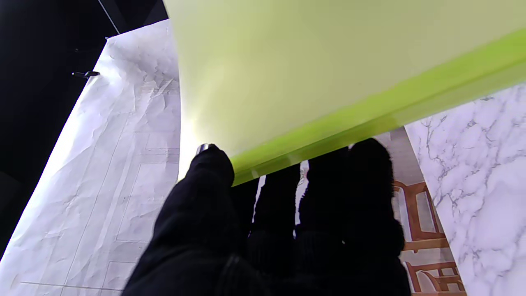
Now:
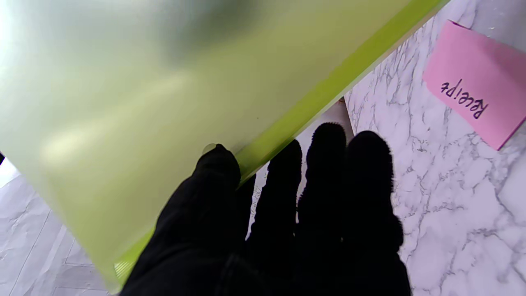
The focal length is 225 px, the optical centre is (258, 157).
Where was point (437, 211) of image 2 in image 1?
[510, 161]
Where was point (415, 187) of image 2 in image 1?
[479, 142]
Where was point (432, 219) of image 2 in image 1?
[503, 172]
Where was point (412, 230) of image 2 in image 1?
[477, 188]
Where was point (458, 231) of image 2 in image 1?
out of view
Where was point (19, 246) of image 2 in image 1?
[73, 226]
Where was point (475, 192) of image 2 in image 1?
out of view
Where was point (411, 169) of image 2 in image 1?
[472, 123]
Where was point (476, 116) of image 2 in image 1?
out of view
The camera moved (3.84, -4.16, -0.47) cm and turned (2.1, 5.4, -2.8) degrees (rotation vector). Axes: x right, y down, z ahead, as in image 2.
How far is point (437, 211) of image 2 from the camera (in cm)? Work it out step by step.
In image 1: (510, 161)
Lens distortion: too large to triangulate
Depth ≈ 29.2 cm
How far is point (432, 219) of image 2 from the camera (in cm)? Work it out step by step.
In image 1: (503, 172)
Lens distortion: too large to triangulate
Depth ≈ 30.2 cm
